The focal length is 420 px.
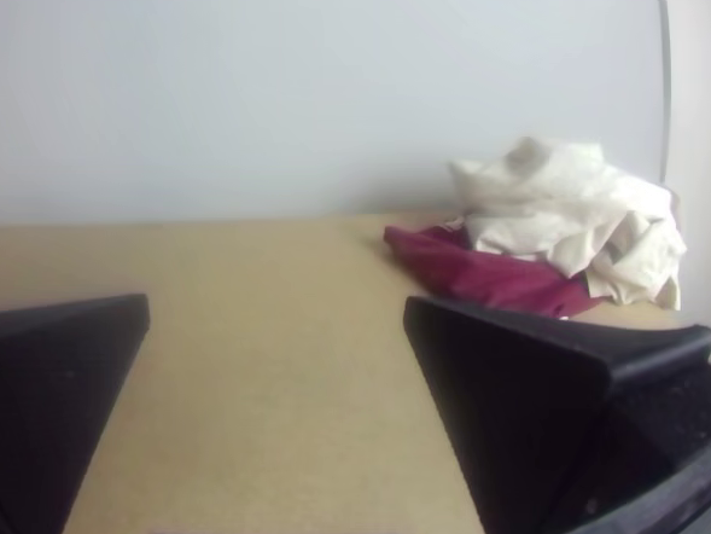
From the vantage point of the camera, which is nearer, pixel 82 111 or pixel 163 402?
pixel 163 402

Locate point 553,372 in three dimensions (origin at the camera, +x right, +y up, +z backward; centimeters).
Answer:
(3.2, -1.8, -6.0)

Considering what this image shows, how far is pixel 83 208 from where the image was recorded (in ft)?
2.373

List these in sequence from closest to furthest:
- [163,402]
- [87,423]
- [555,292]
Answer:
[87,423] < [163,402] < [555,292]

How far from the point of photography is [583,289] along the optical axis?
1.105 ft

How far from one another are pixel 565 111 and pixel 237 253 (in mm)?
572

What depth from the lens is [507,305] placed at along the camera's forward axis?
1.073 ft

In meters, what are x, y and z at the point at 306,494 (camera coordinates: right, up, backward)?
(-0.022, -0.130, -0.209)

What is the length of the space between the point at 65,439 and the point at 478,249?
0.364m

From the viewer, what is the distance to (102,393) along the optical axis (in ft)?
0.243

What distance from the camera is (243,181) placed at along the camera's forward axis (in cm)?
68.6

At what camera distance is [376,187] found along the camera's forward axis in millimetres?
684

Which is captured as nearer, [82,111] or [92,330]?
[92,330]

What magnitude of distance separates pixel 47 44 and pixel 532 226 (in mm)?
867

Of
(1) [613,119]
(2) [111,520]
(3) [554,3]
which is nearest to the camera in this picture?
(2) [111,520]

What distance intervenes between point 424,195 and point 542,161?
0.334m

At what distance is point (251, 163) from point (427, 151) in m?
0.297

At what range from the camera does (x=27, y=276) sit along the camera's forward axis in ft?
1.438

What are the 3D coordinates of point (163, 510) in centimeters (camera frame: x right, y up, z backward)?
(-10.0, -14.6, -19.1)

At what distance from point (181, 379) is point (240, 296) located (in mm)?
124

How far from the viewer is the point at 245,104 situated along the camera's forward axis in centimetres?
62.1

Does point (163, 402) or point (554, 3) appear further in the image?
point (554, 3)

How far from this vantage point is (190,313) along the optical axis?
373mm
